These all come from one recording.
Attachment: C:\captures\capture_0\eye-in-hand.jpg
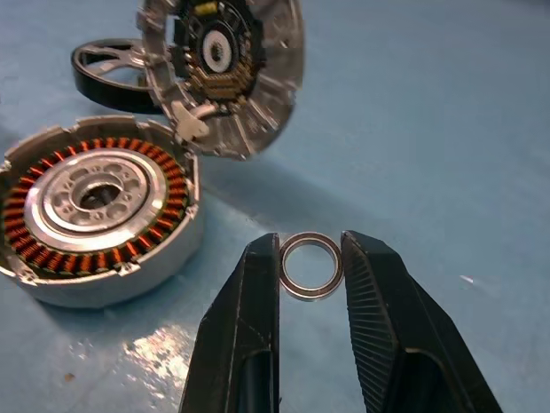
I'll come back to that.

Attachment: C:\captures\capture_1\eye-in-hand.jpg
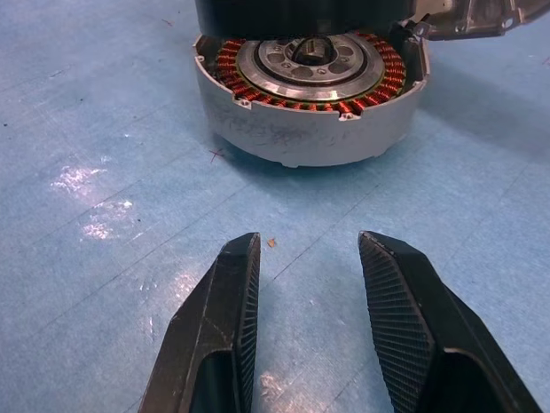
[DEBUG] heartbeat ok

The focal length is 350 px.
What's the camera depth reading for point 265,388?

3.8 inches.

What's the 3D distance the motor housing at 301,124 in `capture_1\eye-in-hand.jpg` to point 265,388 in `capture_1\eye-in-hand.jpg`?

3.1 inches.

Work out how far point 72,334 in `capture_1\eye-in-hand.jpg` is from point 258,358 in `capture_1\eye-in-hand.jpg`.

2.2 inches.

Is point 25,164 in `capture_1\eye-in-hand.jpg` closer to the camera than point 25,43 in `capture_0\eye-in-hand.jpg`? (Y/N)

Y.

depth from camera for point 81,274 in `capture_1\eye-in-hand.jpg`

4.6 inches.

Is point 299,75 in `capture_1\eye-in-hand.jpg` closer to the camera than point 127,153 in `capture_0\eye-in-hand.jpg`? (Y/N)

Y.

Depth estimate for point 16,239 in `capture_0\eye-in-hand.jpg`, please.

5.6 inches.

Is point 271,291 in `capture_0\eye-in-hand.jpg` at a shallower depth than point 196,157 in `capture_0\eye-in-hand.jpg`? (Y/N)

Y.

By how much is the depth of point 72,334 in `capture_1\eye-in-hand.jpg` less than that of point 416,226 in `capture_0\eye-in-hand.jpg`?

3.5 inches.

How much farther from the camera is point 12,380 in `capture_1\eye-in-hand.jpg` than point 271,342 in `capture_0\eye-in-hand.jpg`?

1.4 inches.

